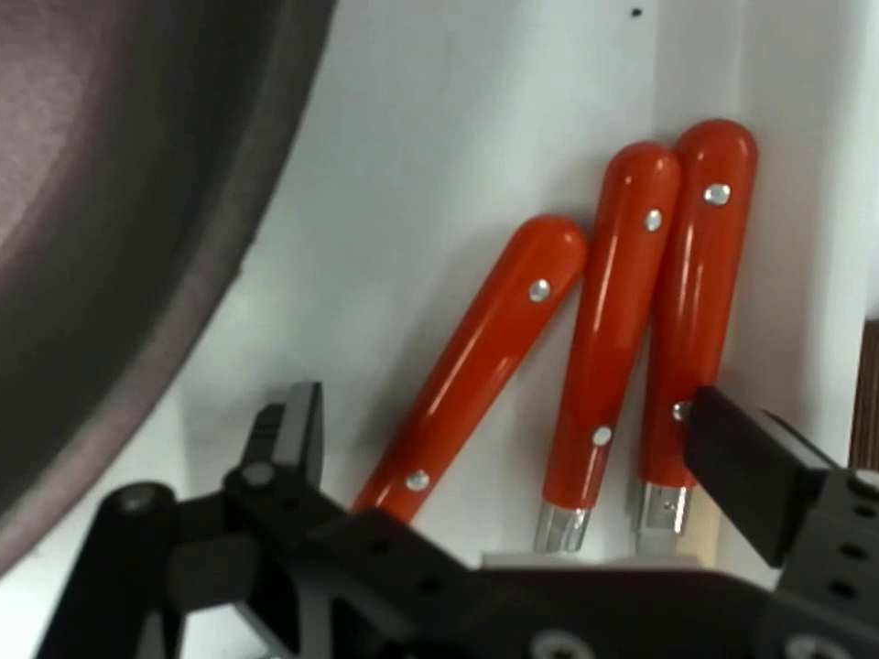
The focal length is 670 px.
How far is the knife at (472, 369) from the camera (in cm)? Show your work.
Actual span ≈ 1.6 cm
Edges: (443, 351), (502, 388)
Span in the image = sqrt((502 - 443)^2 + (388 - 351)^2) = 70 px
Depth = focal length * actual span / span in the image = 670 * 1.6 / 70 = 15.3 cm
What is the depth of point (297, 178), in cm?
14.6
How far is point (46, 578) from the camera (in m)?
0.158
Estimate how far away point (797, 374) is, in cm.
14.3
